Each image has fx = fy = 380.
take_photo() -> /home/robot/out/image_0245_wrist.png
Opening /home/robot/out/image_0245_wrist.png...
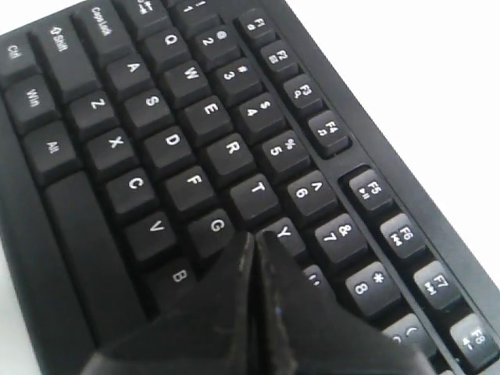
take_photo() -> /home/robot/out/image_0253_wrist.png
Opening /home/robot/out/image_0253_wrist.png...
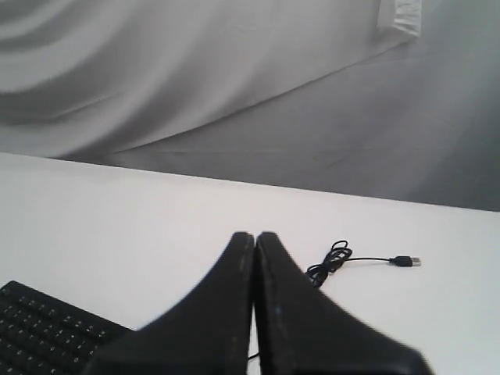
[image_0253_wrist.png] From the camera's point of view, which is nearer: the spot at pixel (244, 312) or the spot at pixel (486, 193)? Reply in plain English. That would be the spot at pixel (244, 312).
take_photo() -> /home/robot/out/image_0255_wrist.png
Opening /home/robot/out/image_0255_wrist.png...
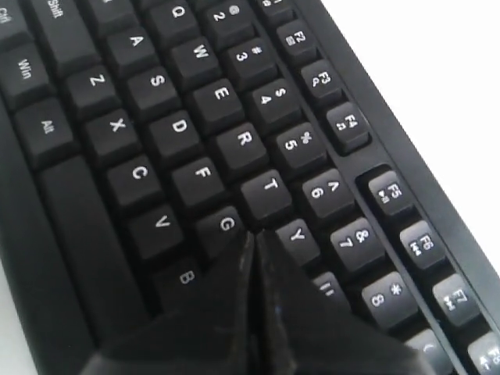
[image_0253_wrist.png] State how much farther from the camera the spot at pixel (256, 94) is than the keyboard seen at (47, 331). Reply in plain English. About 641 mm.
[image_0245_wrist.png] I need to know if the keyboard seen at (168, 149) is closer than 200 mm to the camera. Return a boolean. True
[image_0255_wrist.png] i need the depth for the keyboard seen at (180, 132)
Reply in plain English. I'd estimate 133 mm.
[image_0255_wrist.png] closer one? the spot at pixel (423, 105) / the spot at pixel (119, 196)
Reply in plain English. The spot at pixel (119, 196) is closest.
